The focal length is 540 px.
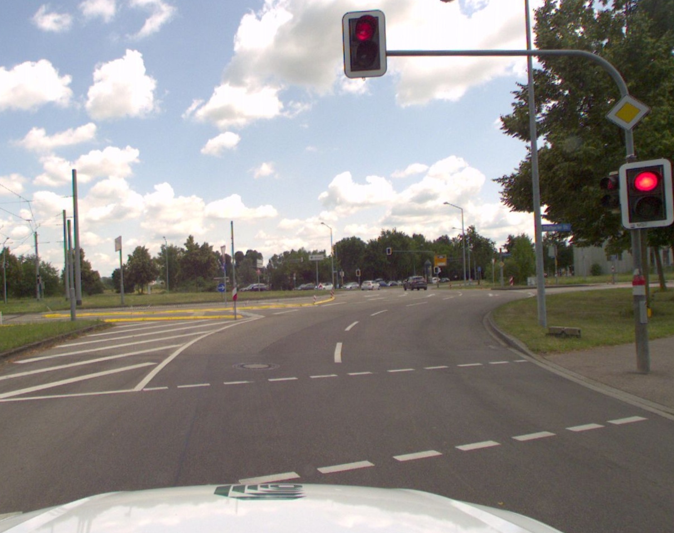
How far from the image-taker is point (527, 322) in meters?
16.6

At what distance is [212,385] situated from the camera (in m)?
7.61

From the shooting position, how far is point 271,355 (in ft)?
35.3

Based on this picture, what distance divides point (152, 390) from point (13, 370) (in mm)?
3521

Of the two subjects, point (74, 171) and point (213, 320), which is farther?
point (74, 171)

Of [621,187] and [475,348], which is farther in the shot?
[475,348]

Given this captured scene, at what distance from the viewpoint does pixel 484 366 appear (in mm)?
9709

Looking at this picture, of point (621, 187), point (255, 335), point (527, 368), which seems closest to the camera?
point (621, 187)

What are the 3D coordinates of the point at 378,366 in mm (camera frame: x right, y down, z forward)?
(628, 1717, 9611)

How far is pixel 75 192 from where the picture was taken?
32029 mm

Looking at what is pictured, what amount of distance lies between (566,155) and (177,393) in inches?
580

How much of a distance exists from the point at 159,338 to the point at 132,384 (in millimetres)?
6396

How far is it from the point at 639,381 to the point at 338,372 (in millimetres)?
4217

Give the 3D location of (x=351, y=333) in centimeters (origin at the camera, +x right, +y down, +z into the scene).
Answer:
(27, 182, 1500)

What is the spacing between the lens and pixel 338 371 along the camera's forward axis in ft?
29.5

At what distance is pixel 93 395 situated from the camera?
683 cm

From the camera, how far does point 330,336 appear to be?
1456cm

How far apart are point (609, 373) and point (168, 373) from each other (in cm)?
688

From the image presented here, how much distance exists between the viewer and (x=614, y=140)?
63.2 feet

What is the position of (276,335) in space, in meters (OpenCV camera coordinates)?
(-1.77, 1.87, 14.80)

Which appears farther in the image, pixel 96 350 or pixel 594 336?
pixel 594 336

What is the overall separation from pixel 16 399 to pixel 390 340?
8.89m

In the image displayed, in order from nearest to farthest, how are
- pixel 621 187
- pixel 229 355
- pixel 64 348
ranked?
pixel 621 187, pixel 229 355, pixel 64 348
